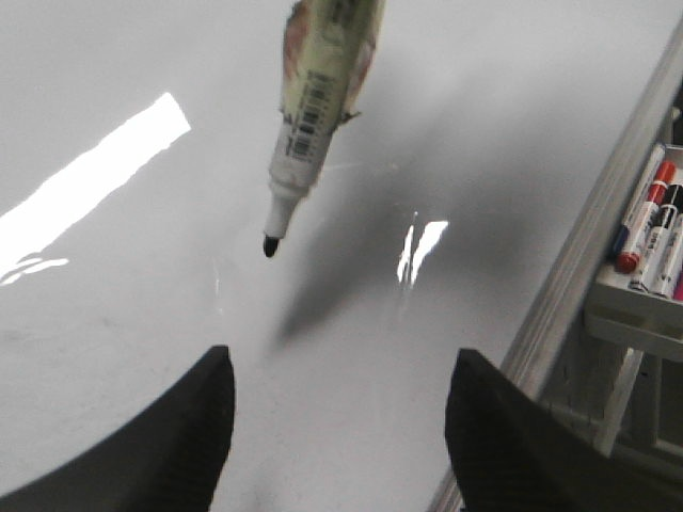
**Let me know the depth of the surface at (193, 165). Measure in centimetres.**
22.7 cm

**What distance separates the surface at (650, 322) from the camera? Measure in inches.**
16.6 in

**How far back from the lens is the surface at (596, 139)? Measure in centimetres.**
30.1 cm

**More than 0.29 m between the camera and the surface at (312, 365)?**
nope

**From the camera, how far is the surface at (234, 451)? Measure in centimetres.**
18.1 cm

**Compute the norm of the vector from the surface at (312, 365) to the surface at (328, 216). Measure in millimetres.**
64 mm

